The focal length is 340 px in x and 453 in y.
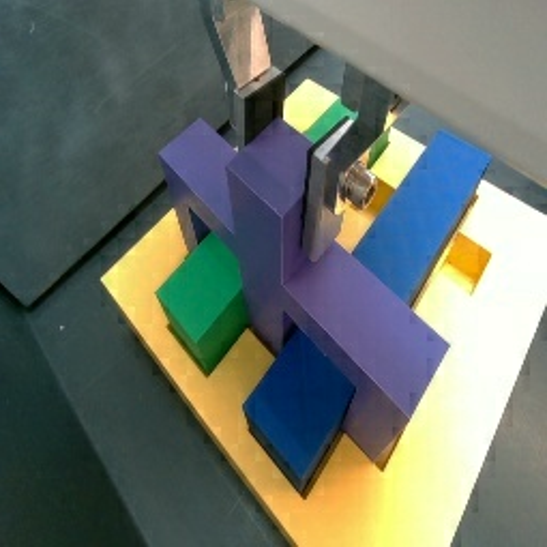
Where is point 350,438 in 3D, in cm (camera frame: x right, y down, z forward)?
(4.1, 6.5, 17.7)

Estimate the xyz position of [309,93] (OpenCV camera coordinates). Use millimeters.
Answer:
(34, -126, 312)

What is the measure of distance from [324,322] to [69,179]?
10.58 inches

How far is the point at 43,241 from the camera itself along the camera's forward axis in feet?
0.938

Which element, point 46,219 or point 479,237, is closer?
point 479,237

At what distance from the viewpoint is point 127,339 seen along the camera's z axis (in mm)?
269

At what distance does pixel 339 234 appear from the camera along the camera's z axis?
0.775ft

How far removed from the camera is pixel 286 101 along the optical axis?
1.009 ft

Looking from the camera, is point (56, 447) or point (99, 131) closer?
point (56, 447)

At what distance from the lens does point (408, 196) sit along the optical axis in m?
0.213

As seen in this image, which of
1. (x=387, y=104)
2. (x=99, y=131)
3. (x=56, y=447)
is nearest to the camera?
(x=387, y=104)

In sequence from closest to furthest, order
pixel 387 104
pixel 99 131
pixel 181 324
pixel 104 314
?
pixel 387 104
pixel 181 324
pixel 104 314
pixel 99 131

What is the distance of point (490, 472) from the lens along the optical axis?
0.215m

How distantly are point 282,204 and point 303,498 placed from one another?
11.4 cm

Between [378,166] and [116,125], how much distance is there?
0.788ft

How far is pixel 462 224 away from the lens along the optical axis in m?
0.238

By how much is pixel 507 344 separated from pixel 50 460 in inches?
10.61

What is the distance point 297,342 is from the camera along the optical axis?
0.173 meters

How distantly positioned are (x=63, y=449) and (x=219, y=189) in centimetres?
16.0

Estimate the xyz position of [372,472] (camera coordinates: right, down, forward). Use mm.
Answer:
(50, 75, 169)

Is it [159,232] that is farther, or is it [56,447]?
[159,232]

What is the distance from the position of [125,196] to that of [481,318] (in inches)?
11.88

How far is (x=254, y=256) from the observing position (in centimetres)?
15.1
